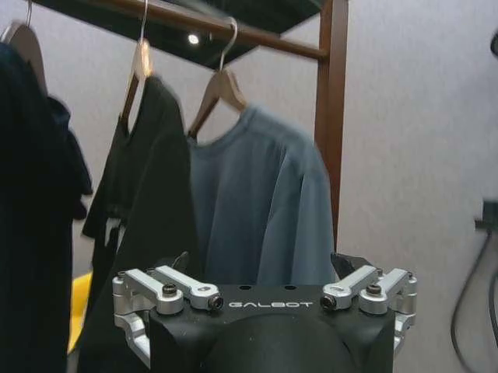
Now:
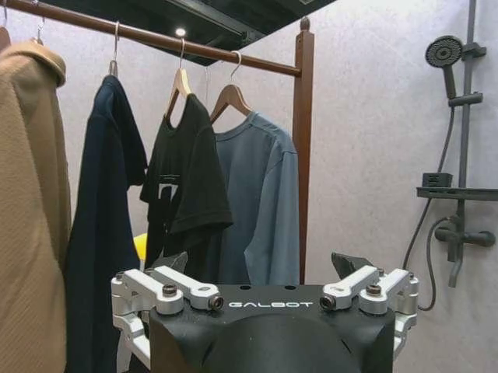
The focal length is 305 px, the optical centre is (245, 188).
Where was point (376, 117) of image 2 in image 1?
[414, 127]
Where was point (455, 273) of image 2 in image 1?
out of view
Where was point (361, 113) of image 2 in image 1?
[394, 122]
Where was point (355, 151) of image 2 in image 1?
[386, 168]
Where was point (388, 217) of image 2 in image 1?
[431, 253]
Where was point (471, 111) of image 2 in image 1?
out of view
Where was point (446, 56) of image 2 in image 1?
out of view
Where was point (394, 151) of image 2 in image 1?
[439, 170]
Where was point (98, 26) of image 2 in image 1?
out of view
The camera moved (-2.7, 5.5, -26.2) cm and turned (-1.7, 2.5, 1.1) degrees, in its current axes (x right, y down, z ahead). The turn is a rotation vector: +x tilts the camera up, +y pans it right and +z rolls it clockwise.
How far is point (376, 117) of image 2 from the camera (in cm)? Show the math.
Same point in image 1: (414, 127)
Lens distortion: small
With the camera's turn undone = (414, 127) rotated by (1.7, -2.5, -1.1) degrees = (397, 116)
Shift in x = 397 - 376 = 21 px
Pixels from centre = 397 - 245 = 152 px
Depth = (focal length · move right - pixels from centre · move ahead) / shift = (305 · (-2.7) - 152 · (-26.2)) / 21 = (-823.5 - (-3982.4)) / 21 = 3158.9 / 21 = 150.4 cm
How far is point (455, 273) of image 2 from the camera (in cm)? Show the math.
Same point in image 1: out of view, so can't triangulate
Depth by eye ≈ 112.0 cm
